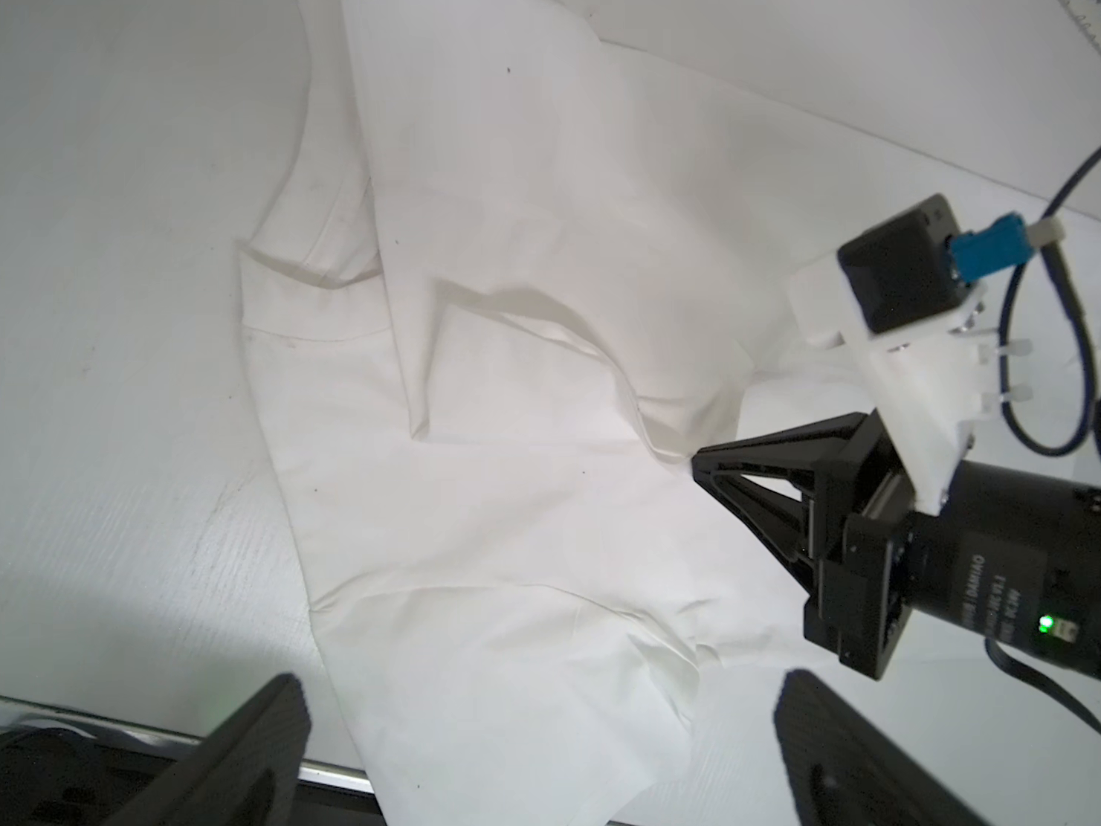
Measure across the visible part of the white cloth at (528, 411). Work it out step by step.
True size ≈ 43.3 cm
Edges: (373, 781), (674, 67)
Apparent size = √((674 − 373)² + (781 − 67)²) = 775 px
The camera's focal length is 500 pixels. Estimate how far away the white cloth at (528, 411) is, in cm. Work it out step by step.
Distance from the camera = focal length × true size / apparent size = 500 × 43.3 / 775 = 27.9 cm
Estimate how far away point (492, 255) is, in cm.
28.3
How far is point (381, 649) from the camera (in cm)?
27.6
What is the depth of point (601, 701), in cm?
32.1
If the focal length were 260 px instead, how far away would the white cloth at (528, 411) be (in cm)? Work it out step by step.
Distance from the camera = focal length × true size / apparent size = 260 × 43.3 / 775 = 14.5 cm
